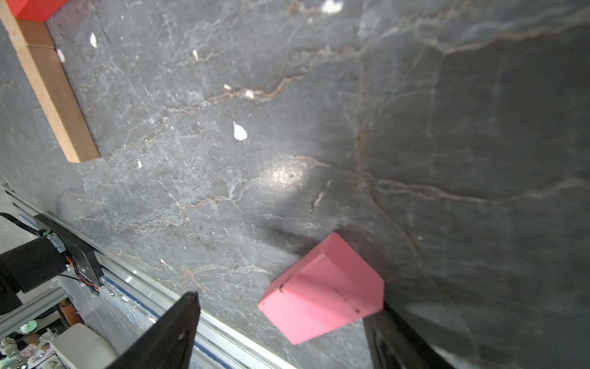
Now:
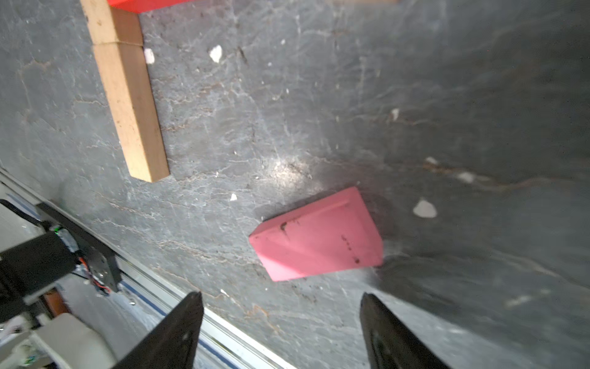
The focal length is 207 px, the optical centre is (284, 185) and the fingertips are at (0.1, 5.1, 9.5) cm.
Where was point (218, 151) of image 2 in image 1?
[119, 124]
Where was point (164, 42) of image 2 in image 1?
[65, 40]
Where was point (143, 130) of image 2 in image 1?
[64, 117]
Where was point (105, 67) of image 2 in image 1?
[28, 69]
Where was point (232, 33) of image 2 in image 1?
[95, 20]
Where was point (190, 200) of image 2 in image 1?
[118, 177]
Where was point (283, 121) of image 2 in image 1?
[143, 84]
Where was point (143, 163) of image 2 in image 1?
[70, 146]
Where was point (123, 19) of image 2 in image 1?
[30, 27]
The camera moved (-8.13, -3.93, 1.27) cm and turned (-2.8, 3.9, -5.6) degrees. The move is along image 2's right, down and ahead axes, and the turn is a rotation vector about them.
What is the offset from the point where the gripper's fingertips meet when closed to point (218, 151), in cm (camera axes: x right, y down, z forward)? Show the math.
Match in image 1: (119, 124)
Lens distortion: small
With the camera's turn undone = (119, 124) rotated by (2.8, -3.9, 5.6) degrees = (99, 91)
Parallax in x = 99 − 218 = -119 px
Pixels from centre = 99 − 284 = -185 px
Depth = (focal length × move right − pixels from centre × move ahead) / parallax = (207 × (-8.13) − (-185) × 1.27) / (-119) = (-1682.91 − (-234.95)) / (-119) = -1447.96 / (-119) = 12.2 cm
Right of the camera ≈ -3.9 cm
Down from the camera ≈ -1.8 cm
Offset = (right, down, depth) − fingertips = (-3.9, -1.8, 12.2) − (0.1, 5.1, 9.5) = (-4.0, -6.9, 2.7) cm
If I closed now, would that point be between the fingertips? no
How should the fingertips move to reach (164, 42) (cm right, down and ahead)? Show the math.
Match in image 1: (65, 40)
Lens distortion: small
With the camera's turn undone = (65, 40) rotated by (2.8, -3.9, 5.6) degrees = (41, -13)
Parallax in x = 41 − 164 = -123 px
Pixels from centre = 41 − 284 = -243 px
Depth = (focal length × move right − pixels from centre × move ahead) / parallax = (207 × (-8.13) − (-243) × 1.27) / (-123) = (-1682.91 − (-308.61)) / (-123) = -1374.3 / (-123) = 11.2 cm
Right of the camera ≈ -6.5 cm
Down from the camera ≈ -7.2 cm
Offset = (right, down, depth) − fingertips = (-6.5, -7.2, 11.2) − (0.1, 5.1, 9.5) = (-6.6, -12.3, 1.7) cm
If I closed now, would that point be between the fingertips? no
